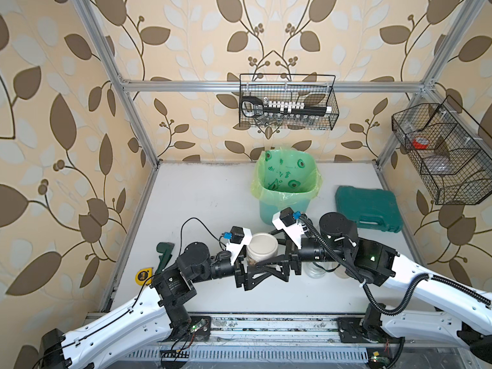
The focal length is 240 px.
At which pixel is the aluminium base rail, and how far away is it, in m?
(205, 328), 0.747 m
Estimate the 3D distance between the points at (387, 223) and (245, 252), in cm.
62.4
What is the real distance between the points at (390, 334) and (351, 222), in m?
0.380
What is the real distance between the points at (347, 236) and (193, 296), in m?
0.378
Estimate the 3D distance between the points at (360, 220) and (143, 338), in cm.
83.8
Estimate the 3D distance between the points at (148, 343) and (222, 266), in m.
0.271
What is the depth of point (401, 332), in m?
0.592
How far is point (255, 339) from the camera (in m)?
0.740
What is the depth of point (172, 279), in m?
0.550
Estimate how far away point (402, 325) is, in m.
0.582
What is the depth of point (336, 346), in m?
0.723
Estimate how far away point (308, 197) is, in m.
0.782
